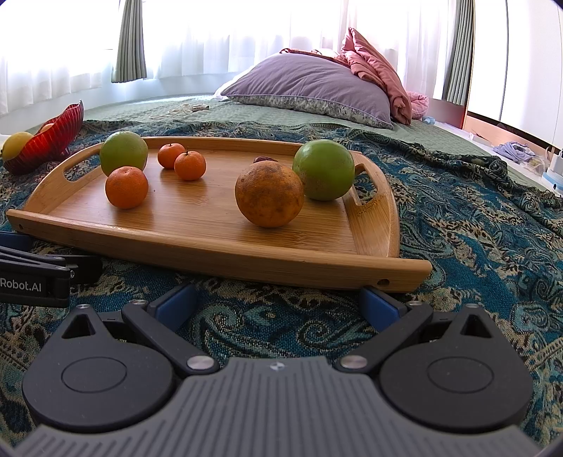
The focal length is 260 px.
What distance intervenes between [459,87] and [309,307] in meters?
1.815

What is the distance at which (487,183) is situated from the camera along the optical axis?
37.0cm

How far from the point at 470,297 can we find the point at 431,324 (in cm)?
10.5

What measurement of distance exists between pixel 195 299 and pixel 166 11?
190.7 centimetres

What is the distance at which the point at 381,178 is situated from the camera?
0.724 ft

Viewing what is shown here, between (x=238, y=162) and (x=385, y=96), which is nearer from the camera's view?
(x=238, y=162)

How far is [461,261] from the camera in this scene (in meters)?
0.177

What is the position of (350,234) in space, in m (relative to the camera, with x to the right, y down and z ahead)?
(0.057, 0.008, 0.200)

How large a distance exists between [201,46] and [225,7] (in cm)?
31.4

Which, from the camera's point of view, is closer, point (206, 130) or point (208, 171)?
point (208, 171)

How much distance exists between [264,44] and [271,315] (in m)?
1.660

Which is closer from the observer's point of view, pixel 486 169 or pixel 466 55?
pixel 486 169

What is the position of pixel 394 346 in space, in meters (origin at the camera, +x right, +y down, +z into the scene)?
(0.032, 0.033, 0.061)

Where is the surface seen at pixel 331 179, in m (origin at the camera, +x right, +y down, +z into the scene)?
(0.046, -0.038, 0.217)

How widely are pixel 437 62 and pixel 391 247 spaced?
1801mm

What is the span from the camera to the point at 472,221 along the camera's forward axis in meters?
0.243

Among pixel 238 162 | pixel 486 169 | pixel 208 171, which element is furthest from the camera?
pixel 486 169

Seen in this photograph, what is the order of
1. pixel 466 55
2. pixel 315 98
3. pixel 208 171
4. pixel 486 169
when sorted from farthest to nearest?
pixel 466 55
pixel 315 98
pixel 486 169
pixel 208 171

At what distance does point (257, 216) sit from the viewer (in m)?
0.182

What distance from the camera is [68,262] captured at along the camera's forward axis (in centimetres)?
11.0

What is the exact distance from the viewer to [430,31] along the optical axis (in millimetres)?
1124

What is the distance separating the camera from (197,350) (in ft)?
0.201

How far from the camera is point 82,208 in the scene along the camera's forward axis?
20.6 centimetres
